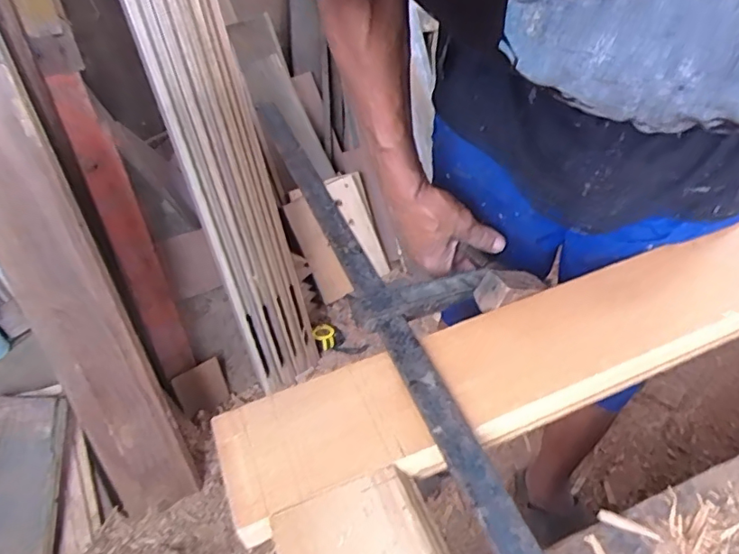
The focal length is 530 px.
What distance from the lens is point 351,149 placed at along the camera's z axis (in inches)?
59.12

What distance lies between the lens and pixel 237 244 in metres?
1.019

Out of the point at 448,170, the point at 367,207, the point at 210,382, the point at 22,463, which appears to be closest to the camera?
the point at 448,170

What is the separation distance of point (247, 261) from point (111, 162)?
31.2 centimetres

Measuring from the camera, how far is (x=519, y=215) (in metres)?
0.606

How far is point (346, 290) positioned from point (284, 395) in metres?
0.940

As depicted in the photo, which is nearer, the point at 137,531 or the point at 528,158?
the point at 528,158

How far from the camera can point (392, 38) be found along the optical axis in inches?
17.60

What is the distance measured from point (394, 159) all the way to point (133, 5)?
1.891 feet

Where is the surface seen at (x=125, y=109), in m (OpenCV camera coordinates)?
(-0.601, -0.413, 1.310)

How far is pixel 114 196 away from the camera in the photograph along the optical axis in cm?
101.3

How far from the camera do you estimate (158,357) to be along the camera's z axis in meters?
1.111

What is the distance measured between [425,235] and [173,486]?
0.720 m

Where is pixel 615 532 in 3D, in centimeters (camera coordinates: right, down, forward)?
(17.6, 18.3, 37.5)

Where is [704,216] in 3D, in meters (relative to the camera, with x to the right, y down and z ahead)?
(0.310, -0.055, 0.484)

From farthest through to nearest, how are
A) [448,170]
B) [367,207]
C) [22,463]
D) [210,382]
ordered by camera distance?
[367,207] > [210,382] > [22,463] > [448,170]

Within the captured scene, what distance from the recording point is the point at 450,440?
0.382 metres

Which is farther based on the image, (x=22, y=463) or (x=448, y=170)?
(x=22, y=463)

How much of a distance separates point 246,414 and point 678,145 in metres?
0.429

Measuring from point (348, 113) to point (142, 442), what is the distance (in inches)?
39.69

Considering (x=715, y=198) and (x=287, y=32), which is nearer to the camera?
(x=715, y=198)

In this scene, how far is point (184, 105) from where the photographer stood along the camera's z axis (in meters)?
0.885

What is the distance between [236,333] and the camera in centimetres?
122.8
